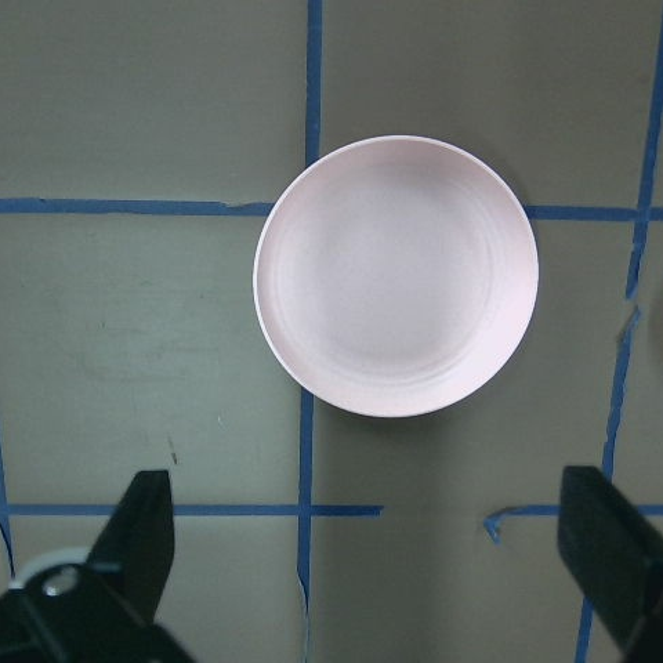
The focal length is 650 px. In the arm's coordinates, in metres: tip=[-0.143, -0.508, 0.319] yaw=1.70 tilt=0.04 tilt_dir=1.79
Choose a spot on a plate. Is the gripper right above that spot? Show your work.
Plate: pixel (394, 283)
Where the gripper would land: (325, 295)
Offset right in the picture ~ 0.050 m
Offset up in the picture ~ 0.007 m
Picture right, in the arm's axes = (cos(yaw), sin(yaw)) = (cos(1.70), sin(1.70)) = (-0.129, 0.992)
Picture up, in the arm's axes = (-sin(yaw), cos(yaw)) = (-0.992, -0.129)
Move = offset right * picture right + offset up * picture up = 0.050 * (-0.129, 0.992) + 0.007 * (-0.992, -0.129) = (-0.013, 0.049) m
Target = tip + move = (-0.143, -0.508) + (-0.013, 0.049) = (-0.156, -0.459) m
Distance to move = sqrt((-0.013)**2 + 0.049**2) = 0.051 m
Lined up (within 0.02 m)? 0.051 >= 0.02, so no
